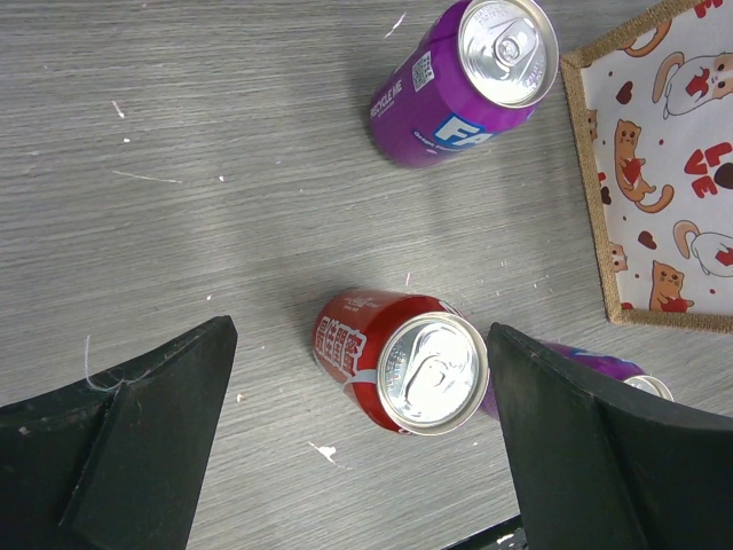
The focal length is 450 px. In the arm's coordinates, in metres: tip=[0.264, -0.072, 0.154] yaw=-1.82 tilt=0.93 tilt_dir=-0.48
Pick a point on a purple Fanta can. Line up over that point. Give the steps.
Purple Fanta can: pixel (477, 75)
Spot straight below the gripper: (293, 305)
Error right in the image ≈ 0.063 m
Error up in the image ≈ 0.109 m
Image right, in the arm's axes = (cos(yaw), sin(yaw)) = (cos(-1.82), sin(-1.82)) = (-0.247, -0.969)
Image up, in the arm's axes = (-sin(yaw), cos(yaw)) = (0.969, -0.247)
Move = error right × image right + error up × image up = 0.063 × (-0.247, -0.969) + 0.109 × (0.969, -0.247) = (0.090, -0.088) m
Goal = tip + move = (0.264, -0.072) + (0.090, -0.088) = (0.354, -0.160) m
Length of the move = √(0.090² + (-0.088)²) = 0.126 m
Already lined up (within 0.02 m)? 0.126 ≥ 0.02, so no
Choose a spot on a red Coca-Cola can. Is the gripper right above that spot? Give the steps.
Red Coca-Cola can: pixel (403, 354)
Spot straight below the gripper: (293, 305)
Error right in the image ≈ 0.030 m
Error up in the image ≈ -0.015 m
Image right, in the arm's axes = (cos(yaw), sin(yaw)) = (cos(-1.82), sin(-1.82)) = (-0.247, -0.969)
Image up, in the arm's axes = (-sin(yaw), cos(yaw)) = (0.969, -0.247)
Move = error right × image right + error up × image up = 0.030 × (-0.247, -0.969) + (-0.015) × (0.969, -0.247) = (-0.022, -0.025) m
Goal = tip + move = (0.264, -0.072) + (-0.022, -0.025) = (0.242, -0.097) m
Length of the move = √((-0.022)² + (-0.025)²) = 0.033 m
Lined up (within 0.02 m)? 0.033 ≥ 0.02, so no
